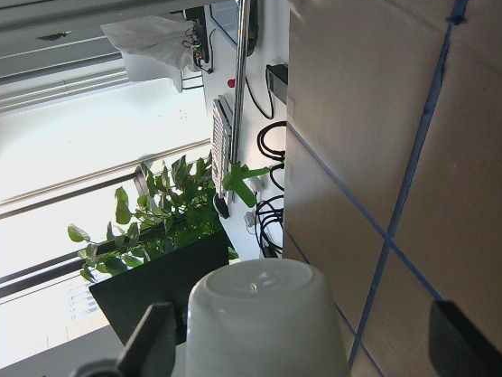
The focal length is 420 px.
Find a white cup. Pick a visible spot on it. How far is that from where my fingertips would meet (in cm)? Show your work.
Where the fingertips would meet: pixel (299, 311), depth ≈ 16.0 cm
White cup: pixel (263, 320), depth ≈ 15.3 cm
Forward = object depth - fingertip depth = 15.3 - 16.0 = -0.7 cm
Right of the fingertips ≈ -1.4 cm
Down from the fingertips ≈ 0.1 cm
Straight-line distance = sqrt(forward^2 + right^2 + down^2) = sqrt((-0.7)^2 + (-1.4)^2 + 0.1^2) = 1.6 cm
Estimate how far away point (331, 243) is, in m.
0.611
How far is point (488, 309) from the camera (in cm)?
35.7
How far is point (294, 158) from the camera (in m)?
0.637
